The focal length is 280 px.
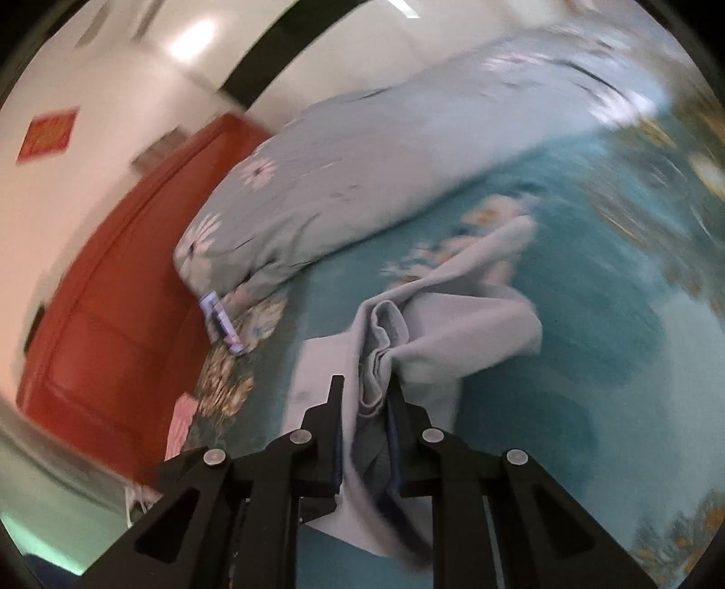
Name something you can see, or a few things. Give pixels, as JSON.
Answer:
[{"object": "garment", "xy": [453, 335]}]

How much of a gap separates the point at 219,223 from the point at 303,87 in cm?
122.5

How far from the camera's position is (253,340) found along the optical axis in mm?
593

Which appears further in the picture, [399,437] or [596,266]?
[596,266]

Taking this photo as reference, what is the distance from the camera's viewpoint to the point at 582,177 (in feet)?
0.67

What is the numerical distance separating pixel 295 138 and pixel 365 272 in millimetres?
816

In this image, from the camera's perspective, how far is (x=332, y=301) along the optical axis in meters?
0.43

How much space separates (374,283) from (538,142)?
316 mm

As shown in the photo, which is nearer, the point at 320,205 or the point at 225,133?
the point at 320,205

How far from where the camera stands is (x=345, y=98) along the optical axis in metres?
1.06

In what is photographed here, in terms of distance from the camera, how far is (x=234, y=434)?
1.437ft

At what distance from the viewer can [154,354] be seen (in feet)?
2.20

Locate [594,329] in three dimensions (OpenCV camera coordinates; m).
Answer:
(0.171, 0.013, 0.150)

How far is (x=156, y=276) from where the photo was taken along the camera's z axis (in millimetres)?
723

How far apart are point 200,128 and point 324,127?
0.85 metres

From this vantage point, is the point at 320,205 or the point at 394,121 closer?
the point at 320,205

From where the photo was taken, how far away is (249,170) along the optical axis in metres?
0.81

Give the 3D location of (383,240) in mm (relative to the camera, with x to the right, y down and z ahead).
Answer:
(33, -111, 422)
